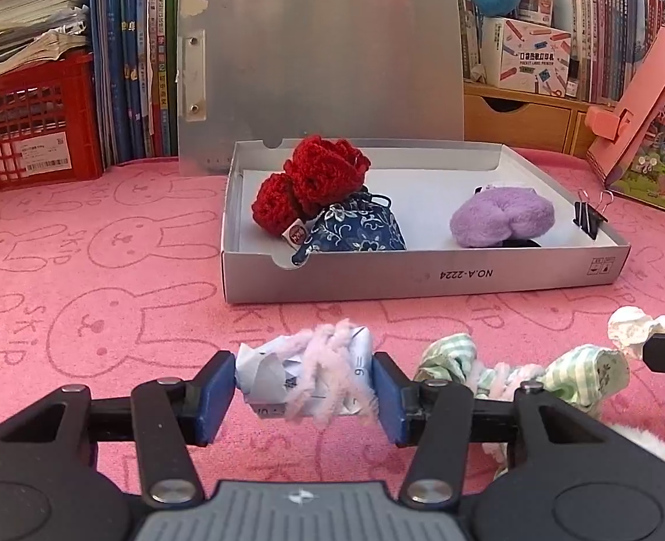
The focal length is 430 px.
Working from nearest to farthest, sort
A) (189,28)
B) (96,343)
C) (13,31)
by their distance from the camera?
(96,343) → (13,31) → (189,28)

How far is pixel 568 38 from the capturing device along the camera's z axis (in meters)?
0.471

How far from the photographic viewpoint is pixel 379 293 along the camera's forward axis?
25.9 centimetres

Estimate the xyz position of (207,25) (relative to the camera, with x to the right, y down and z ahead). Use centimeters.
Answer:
(-12.7, -25.6, 38.9)

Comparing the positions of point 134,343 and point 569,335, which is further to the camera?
point 569,335

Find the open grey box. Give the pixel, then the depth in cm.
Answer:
(420,276), 25.6 cm

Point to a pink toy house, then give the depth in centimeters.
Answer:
(664, 145), 42.0 centimeters

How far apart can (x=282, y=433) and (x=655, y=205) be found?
0.546 metres

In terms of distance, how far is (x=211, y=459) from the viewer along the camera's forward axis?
0.541 ft

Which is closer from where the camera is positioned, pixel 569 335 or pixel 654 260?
pixel 569 335

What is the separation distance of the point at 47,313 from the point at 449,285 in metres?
0.252

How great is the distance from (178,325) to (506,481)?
0.681 ft

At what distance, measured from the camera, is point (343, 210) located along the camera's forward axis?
287mm

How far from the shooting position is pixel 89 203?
0.360m

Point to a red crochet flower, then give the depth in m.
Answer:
(321, 174), 0.278 m

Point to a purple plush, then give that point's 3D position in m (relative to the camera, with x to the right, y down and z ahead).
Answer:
(501, 215), at (0.121, -0.038, 0.291)

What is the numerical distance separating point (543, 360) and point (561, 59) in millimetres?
472

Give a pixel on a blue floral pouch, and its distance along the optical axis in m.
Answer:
(356, 232), 0.273 m

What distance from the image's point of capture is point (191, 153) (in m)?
0.418

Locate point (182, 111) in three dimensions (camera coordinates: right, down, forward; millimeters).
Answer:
(-152, -163, 406)

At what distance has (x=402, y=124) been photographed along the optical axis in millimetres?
459

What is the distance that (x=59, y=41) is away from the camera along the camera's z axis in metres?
0.281
